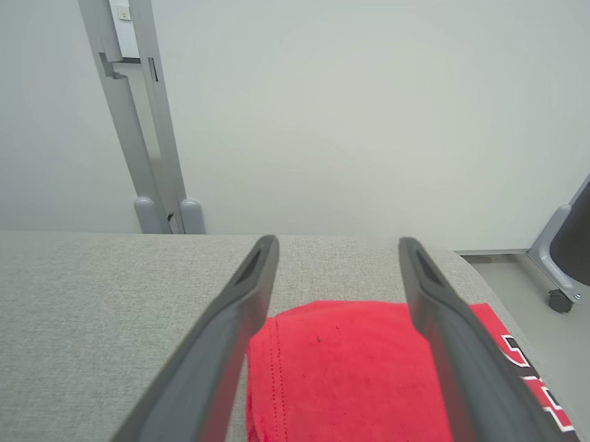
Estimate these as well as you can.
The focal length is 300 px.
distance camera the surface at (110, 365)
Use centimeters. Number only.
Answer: 23.5
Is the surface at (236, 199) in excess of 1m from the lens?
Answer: no
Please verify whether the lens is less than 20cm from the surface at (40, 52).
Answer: no
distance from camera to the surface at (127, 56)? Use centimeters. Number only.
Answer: 48.7
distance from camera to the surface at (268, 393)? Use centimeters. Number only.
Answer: 17.6
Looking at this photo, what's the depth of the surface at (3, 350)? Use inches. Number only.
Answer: 9.4
